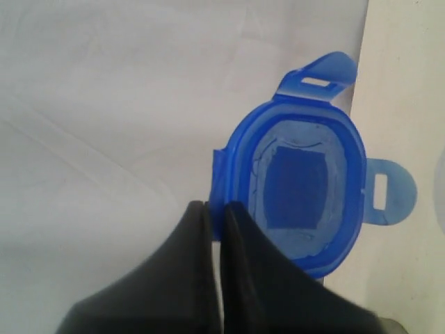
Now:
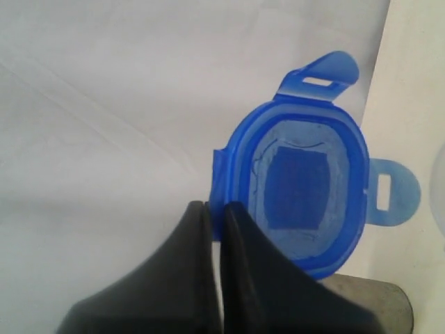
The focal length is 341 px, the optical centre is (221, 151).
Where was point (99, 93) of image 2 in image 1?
[74, 122]
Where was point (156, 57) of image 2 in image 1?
[136, 85]
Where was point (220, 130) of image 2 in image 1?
[203, 158]
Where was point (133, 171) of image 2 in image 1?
[110, 204]
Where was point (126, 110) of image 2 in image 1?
[104, 140]
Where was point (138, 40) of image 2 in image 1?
[116, 68]
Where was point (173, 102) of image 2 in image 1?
[153, 130]
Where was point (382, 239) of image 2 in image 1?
[376, 268]
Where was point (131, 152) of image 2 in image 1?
[108, 184]
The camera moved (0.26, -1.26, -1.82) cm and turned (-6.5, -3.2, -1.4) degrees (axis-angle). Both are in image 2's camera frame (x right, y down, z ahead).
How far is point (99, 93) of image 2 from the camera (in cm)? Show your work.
Match in image 1: (74, 122)
Lens distortion: small
Without the rotation = (74, 122) rotated by (6.5, 3.2, 1.4) degrees = (95, 80)
Disparity in y = 80 - 93 = -13 px
Pixels from centre = 80 - 151 = -71 px
Depth = (focal length · move down - pixels from centre · move ahead) / disparity = (341 · (-1.26) - (-71) · (-1.82)) / (-13) = (-429.66 - 129.22) / (-13) = -558.88 / (-13) = 43.0 cm
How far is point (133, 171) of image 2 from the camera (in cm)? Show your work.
Match in image 1: (110, 204)
Lens distortion: small
Without the rotation = (110, 204) rotated by (6.5, 3.2, 1.4) degrees = (131, 162)
Disparity in y = 162 - 171 = -9 px, too small to triangulate
Estimated depth ≈ 44.9 cm
